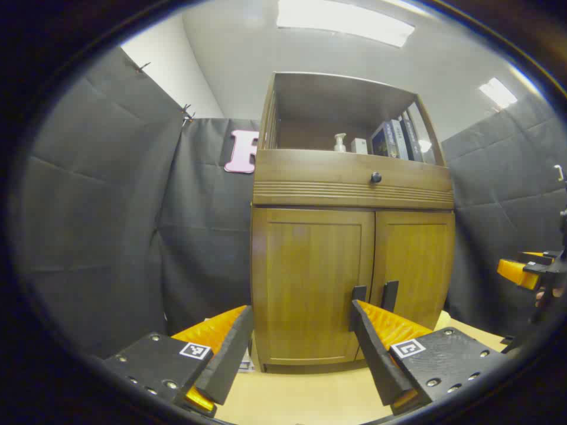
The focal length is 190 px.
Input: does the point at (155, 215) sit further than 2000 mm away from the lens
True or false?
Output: false
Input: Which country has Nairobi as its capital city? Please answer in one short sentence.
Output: Nairobi is the capital city of Kenya.
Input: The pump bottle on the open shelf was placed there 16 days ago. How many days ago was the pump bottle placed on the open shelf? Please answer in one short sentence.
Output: The pump bottle was placed there 16 days ago.
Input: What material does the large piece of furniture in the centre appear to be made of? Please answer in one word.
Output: Wood
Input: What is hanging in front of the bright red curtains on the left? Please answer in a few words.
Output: The curtains are black, with a pink letter.
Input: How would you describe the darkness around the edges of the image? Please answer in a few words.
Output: Dark, rounded vignetting from a wide-angle lens.
